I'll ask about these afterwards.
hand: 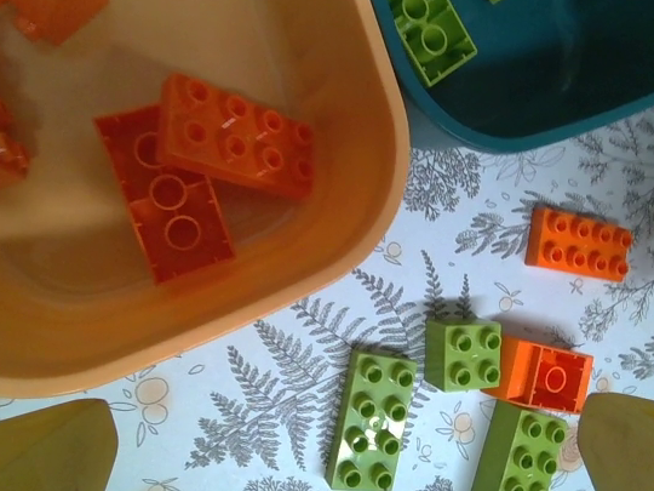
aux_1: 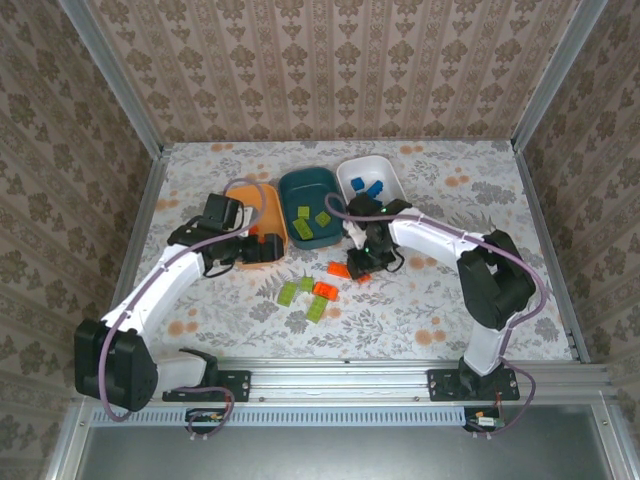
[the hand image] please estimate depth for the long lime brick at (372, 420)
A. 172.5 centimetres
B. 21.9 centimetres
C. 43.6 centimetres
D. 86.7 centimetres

B

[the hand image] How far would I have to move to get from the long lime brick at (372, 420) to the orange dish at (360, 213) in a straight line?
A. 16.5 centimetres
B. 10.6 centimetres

B

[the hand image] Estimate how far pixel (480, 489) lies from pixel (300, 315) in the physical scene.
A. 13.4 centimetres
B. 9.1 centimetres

A

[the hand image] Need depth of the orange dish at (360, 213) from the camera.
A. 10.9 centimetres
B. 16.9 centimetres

B

